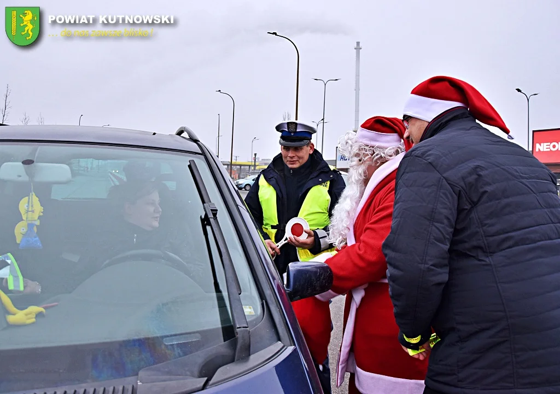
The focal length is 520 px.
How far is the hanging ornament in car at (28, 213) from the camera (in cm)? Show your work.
Edges: (31, 186), (29, 248)
True size ≈ 20.6 cm
Size in the image = √((31 - 29)² + (248 - 186)²) = 62 px
Distance from the camera = focal length × true size / size in the image = 520 × 20.6 / 62 = 172.8 cm
